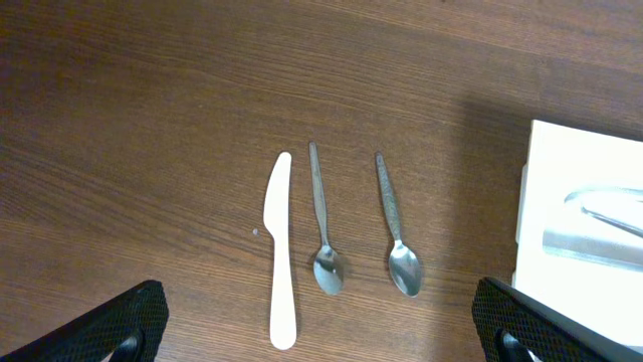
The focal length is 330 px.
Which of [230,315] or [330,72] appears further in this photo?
[330,72]

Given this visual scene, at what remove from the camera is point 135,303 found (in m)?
0.081

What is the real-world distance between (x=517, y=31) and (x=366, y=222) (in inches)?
10.59

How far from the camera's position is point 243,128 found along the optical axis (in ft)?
1.046

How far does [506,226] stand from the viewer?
31.1cm

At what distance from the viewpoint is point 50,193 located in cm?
29.9

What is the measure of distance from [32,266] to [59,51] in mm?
211

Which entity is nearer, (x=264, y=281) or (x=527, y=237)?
(x=527, y=237)

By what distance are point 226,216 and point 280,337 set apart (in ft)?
0.384

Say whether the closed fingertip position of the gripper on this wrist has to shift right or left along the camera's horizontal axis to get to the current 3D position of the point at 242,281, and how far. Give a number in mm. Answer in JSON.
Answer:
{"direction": "left", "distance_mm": 71}

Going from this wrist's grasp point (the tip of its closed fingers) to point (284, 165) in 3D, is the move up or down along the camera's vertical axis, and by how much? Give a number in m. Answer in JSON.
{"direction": "up", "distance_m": 0.050}

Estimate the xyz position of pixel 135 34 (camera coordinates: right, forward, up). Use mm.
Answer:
(-193, 333, 152)

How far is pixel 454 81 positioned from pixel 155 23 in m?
0.317

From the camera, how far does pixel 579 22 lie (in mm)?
357

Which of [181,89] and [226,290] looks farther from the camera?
[181,89]

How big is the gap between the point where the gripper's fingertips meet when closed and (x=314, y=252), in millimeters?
206

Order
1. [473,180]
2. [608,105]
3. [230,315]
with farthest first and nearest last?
[608,105]
[473,180]
[230,315]

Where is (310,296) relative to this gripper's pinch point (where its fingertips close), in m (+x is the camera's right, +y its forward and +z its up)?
(-0.010, 0.196, -0.068)

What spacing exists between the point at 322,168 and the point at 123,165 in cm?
18.9

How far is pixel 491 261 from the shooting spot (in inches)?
11.96

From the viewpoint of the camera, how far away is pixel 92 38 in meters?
0.330

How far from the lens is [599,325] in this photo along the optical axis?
0.964 feet

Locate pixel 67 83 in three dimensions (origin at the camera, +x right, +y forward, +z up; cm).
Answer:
(-25.3, 32.0, 9.7)

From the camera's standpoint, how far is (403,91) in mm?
333

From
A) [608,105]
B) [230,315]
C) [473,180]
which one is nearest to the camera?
[230,315]

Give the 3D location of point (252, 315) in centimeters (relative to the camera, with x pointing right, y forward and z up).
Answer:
(-6.2, 28.6, -11.7)

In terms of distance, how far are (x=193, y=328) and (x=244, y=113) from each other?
202 millimetres
